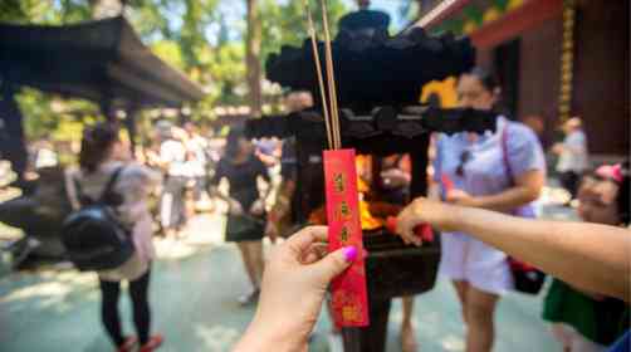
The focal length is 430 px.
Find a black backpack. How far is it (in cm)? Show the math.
Pixel: (97, 231)
Edges: (94, 269), (118, 167)
Size in pixels = √((118 - 94)² + (269 - 167)²) = 105 px
Real size ≈ 66.0 cm
Depth = focal length · real size / size in pixels = 430 · 66.0 / 105 = 270.3 cm
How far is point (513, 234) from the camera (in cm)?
157.9
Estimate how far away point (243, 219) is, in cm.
277.0
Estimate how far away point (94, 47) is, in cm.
227.6
